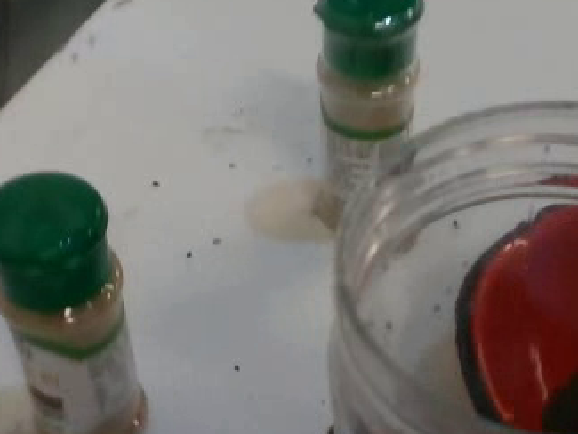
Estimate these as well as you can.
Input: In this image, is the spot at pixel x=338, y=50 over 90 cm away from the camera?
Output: Nope
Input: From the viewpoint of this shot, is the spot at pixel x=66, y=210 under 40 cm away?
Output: Yep
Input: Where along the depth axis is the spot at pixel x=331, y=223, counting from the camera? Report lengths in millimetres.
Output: It's roughly 437 mm from the lens.
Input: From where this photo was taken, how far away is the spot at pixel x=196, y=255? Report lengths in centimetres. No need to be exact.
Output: It's roughly 43 cm from the lens.
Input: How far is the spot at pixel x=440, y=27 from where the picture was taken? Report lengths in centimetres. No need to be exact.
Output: Looks like 55 cm.
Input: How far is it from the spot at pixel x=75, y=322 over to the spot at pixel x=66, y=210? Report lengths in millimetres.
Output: They're about 33 mm apart.
